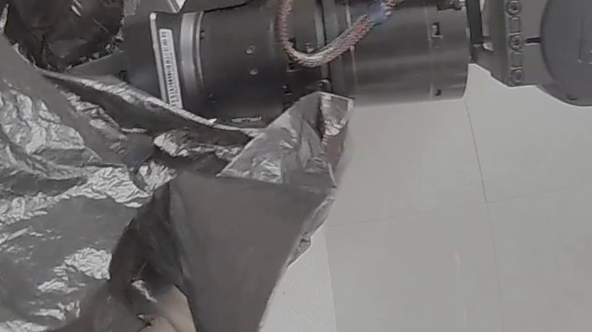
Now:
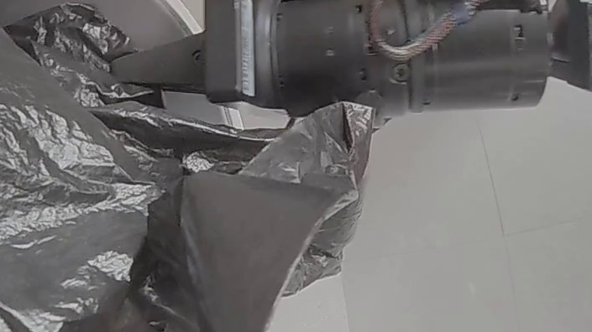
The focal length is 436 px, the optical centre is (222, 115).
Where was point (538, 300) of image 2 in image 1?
[516, 267]
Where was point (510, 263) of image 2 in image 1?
[489, 229]
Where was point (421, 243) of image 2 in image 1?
[402, 207]
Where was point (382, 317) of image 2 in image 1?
[362, 280]
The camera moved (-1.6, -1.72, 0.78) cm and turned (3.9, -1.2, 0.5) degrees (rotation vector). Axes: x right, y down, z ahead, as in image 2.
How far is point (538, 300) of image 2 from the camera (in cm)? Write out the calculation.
Same point in image 1: (516, 267)
Lens distortion: too large to triangulate
Estimated depth ≈ 73.8 cm
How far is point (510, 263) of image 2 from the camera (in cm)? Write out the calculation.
Same point in image 1: (489, 229)
Lens distortion: too large to triangulate
Estimated depth ≈ 79.1 cm
